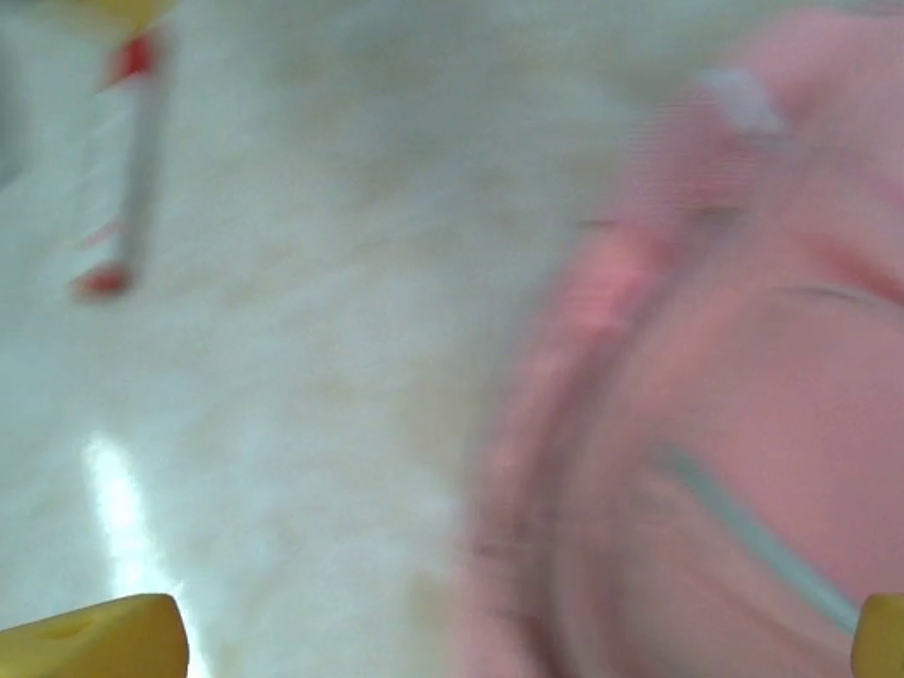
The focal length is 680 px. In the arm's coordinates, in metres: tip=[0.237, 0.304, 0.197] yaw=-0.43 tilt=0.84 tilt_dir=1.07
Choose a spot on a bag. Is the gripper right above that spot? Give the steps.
Bag: at (829, 403)
Going straight down, the gripper lands at: (488, 642)
Error right in the picture ≈ 0.117 m
Error up in the picture ≈ 0.077 m
Picture right, in the arm's axes = (cos(yaw), sin(yaw)) = (cos(-0.43), sin(-0.43)) = (0.909, -0.417)
Picture up, in the arm's axes = (-sin(yaw), cos(yaw)) = (0.417, 0.909)
Move = error right × picture right + error up × picture up = 0.117 × (0.909, -0.417) + 0.077 × (0.417, 0.909) = (0.138, 0.021) m
Goal = tip + move = (0.237, 0.304) + (0.138, 0.021) = (0.375, 0.325) m
Length of the move = √(0.138² + 0.021²) = 0.140 m
Lined up (within 0.02 m)? 0.140 ≥ 0.02, so no
